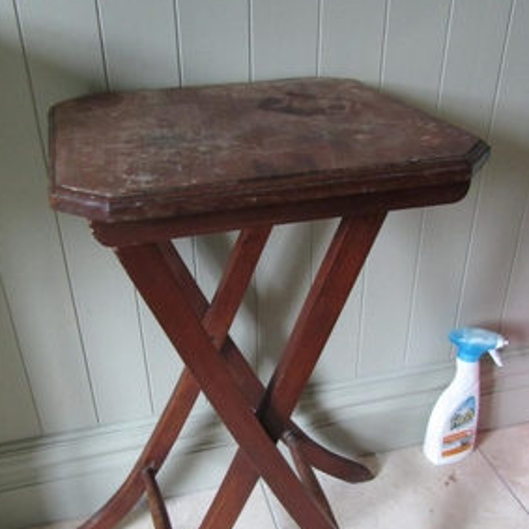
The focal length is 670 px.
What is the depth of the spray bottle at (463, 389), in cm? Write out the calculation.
Edges: (480, 327), (445, 465)
Real size ≈ 27.8 cm
Apparent size = √((480 - 445)² + (465 - 327)²) = 142 px
Distance = focal length · real size / apparent size = 670 · 27.8 / 142 = 131.2 cm
